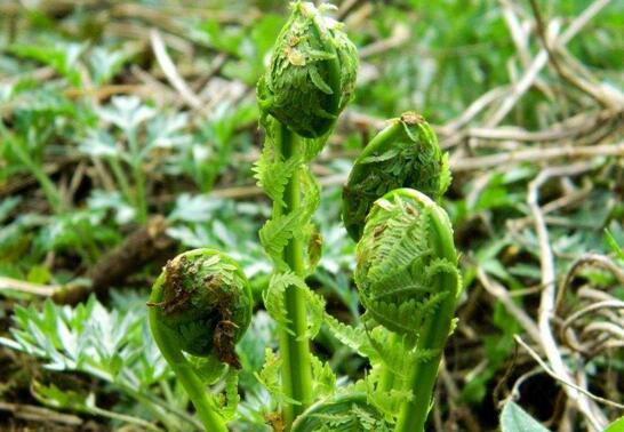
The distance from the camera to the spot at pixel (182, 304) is 36.3cm.
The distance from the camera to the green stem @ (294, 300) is 39.0cm.
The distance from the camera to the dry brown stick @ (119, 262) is 57.1cm.
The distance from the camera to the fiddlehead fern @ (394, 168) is 37.3cm.
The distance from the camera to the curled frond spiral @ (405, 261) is 34.0cm.
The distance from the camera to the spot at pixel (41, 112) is 65.1cm.
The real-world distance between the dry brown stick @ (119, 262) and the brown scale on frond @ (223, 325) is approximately 21.2cm.
